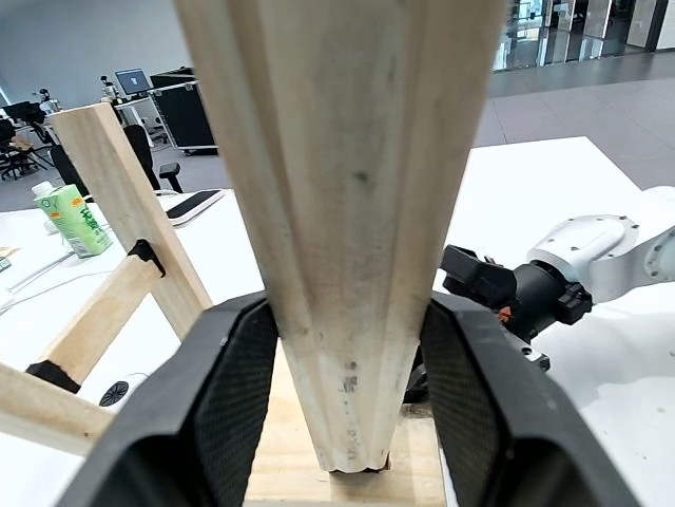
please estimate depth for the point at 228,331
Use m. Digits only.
0.069
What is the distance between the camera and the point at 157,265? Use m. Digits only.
0.226
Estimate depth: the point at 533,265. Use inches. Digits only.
9.3
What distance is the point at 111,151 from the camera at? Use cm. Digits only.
19.0
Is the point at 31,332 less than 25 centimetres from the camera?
no
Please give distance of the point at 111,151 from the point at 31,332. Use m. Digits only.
0.415
